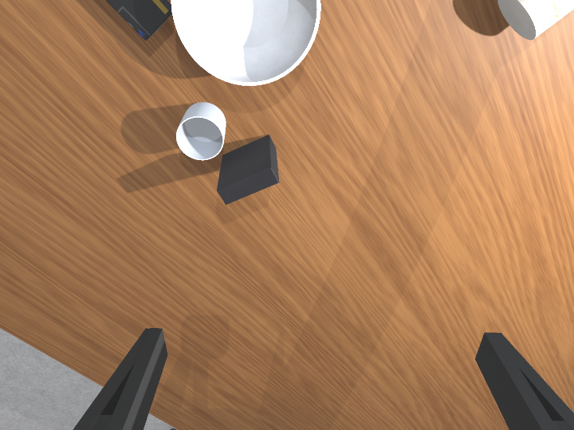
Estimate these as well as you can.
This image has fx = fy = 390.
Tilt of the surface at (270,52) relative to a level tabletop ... 43 degrees
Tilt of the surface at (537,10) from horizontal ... 10 degrees
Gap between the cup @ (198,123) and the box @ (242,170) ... 18 mm
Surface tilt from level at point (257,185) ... 0 degrees
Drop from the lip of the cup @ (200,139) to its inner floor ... 42 mm
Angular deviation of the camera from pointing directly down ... 34 degrees
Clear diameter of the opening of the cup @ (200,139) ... 44 mm
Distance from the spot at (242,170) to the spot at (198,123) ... 79 mm
